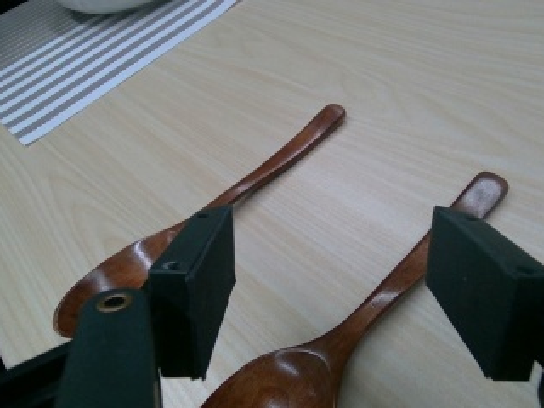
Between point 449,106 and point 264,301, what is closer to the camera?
point 264,301

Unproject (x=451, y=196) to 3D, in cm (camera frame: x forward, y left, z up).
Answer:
(17.5, -8.8, 0.4)

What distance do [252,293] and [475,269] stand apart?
110 mm

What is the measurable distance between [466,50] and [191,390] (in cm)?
25.6

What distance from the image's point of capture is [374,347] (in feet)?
0.469

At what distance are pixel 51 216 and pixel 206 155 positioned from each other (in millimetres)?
102

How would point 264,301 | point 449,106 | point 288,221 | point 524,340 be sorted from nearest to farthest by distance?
1. point 524,340
2. point 264,301
3. point 288,221
4. point 449,106

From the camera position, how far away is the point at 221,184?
21.7cm

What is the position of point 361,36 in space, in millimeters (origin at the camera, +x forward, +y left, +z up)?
(275, -68, 127)

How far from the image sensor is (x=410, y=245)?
0.165 meters

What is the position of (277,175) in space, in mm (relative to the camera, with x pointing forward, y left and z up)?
(210, -4, 16)

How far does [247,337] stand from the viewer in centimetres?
15.9

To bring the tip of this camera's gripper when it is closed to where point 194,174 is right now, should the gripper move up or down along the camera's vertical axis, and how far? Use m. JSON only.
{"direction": "up", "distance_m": 0.025}

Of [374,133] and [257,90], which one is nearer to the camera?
[374,133]

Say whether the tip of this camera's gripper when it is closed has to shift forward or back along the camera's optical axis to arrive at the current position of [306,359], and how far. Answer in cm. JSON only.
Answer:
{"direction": "forward", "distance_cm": 2.4}

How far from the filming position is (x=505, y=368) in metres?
0.069

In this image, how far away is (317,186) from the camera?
0.654 feet

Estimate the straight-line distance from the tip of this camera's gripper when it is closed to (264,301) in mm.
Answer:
70

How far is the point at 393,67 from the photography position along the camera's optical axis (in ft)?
0.802

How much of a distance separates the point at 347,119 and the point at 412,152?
0.047m

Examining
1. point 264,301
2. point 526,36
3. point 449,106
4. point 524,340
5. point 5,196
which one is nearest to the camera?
point 524,340

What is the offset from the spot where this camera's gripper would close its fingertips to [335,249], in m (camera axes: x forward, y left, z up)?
(0.062, -0.014, -0.015)

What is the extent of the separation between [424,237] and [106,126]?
0.775 feet

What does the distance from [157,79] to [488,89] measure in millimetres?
244

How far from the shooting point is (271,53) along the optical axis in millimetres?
290

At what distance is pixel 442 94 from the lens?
218mm

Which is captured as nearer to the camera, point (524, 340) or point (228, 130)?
point (524, 340)
